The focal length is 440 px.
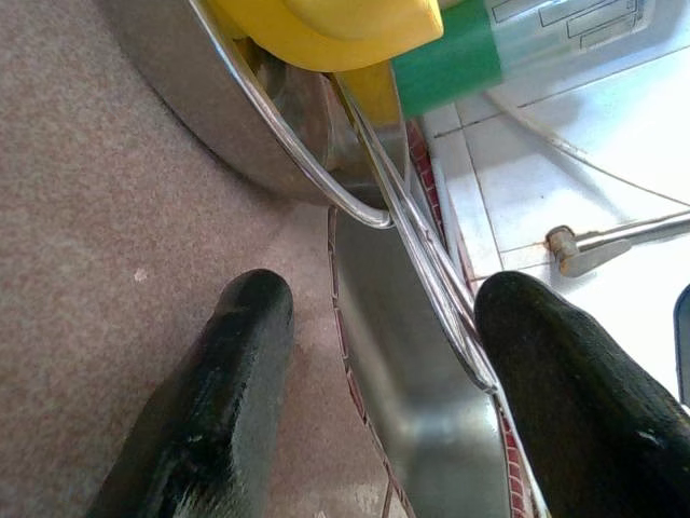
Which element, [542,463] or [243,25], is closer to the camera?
[542,463]

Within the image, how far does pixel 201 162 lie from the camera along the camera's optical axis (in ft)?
0.344

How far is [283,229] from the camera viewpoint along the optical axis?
13.6cm

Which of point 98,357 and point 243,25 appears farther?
point 243,25

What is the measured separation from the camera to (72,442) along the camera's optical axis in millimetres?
64

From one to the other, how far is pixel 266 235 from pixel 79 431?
0.236 feet

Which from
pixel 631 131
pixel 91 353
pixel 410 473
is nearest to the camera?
pixel 91 353

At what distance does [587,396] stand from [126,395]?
2.87 inches

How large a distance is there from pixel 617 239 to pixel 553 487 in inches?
18.79

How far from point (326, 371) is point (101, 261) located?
0.265ft

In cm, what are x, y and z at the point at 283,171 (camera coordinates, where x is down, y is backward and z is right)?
(-2.0, -9.9, -1.5)

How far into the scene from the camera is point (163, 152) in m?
0.094

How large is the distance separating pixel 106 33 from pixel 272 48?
38mm

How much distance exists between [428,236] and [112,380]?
0.106 metres

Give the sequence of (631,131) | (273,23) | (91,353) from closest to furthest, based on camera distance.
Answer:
1. (91,353)
2. (273,23)
3. (631,131)

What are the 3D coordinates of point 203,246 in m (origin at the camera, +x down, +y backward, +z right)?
(-0.003, -0.099, -0.033)

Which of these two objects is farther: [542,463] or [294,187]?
[294,187]

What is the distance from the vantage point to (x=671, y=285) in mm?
498

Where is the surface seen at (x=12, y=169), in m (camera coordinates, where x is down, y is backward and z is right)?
(-0.014, -0.065, -0.051)

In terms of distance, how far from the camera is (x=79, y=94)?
0.255 feet

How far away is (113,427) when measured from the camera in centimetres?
6.9

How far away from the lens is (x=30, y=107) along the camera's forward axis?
0.069 metres

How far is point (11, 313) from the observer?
6.0 centimetres
